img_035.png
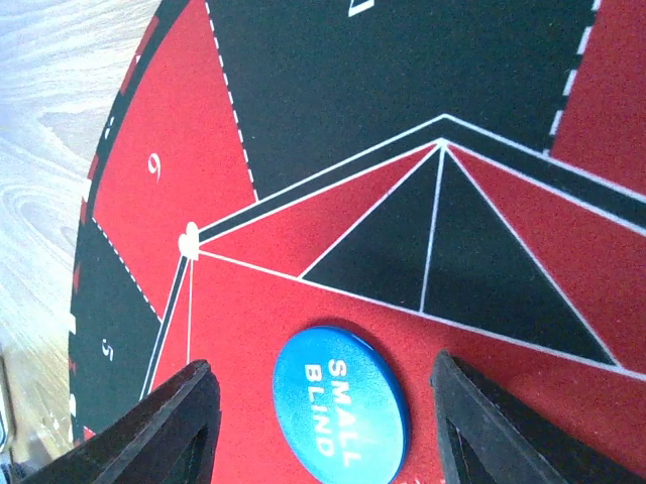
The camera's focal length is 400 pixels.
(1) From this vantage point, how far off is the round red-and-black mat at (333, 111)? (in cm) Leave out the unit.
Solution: 11.2
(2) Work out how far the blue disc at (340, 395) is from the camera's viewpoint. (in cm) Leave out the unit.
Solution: 11.2
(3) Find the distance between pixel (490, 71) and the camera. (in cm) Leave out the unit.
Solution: 8.5
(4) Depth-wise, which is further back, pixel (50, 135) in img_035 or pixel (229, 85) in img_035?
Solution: pixel (50, 135) in img_035
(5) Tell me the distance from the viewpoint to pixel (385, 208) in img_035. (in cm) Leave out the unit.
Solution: 10.3
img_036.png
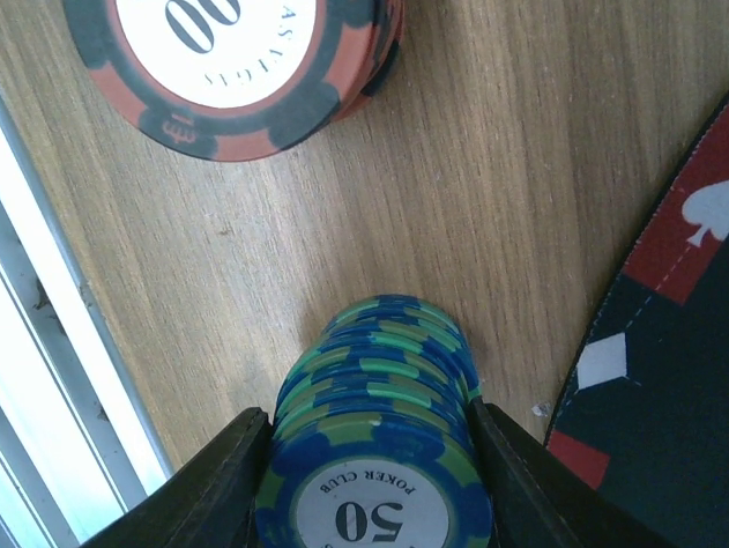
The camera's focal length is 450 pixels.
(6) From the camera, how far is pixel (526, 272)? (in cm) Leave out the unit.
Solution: 10.6
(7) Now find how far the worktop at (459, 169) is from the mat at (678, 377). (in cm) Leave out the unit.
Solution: 7.4
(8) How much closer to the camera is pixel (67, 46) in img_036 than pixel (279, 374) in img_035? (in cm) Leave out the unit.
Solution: 3.0
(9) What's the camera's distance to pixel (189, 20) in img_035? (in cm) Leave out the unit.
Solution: 15.4
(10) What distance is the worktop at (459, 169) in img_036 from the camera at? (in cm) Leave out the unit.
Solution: 10.0
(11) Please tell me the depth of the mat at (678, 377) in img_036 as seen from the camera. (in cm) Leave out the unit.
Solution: 10.9
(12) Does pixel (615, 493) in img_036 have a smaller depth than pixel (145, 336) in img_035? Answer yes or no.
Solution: yes
